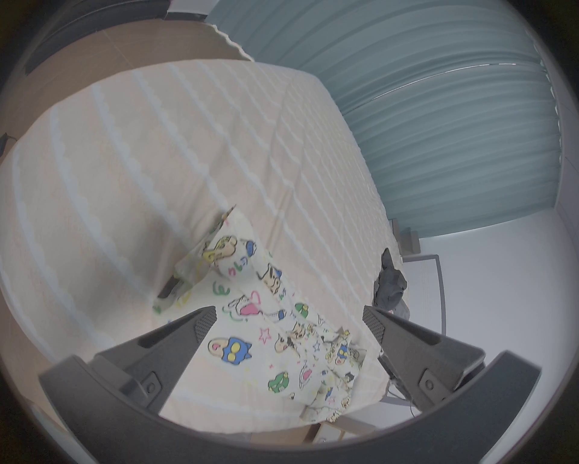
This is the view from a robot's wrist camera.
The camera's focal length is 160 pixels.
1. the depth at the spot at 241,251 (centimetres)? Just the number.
18.4
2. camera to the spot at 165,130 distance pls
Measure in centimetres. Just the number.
16.4
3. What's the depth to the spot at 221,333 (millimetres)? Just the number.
159
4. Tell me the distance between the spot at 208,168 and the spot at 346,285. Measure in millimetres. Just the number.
471
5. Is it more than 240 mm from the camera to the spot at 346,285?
Yes.
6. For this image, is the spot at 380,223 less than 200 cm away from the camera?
Yes.
